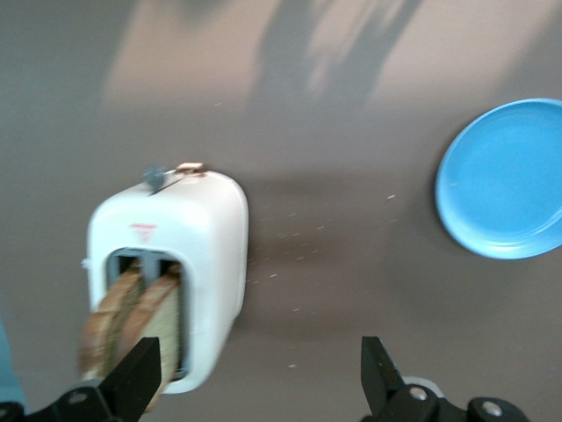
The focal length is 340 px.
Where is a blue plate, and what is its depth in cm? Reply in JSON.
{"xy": [498, 189], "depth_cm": 43.6}
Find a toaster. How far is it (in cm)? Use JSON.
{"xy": [184, 217], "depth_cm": 31.1}
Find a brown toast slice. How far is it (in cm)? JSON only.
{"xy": [102, 327], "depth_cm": 28.3}
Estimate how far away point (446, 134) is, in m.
0.428
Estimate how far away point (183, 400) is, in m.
0.567
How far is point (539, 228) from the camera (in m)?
0.442
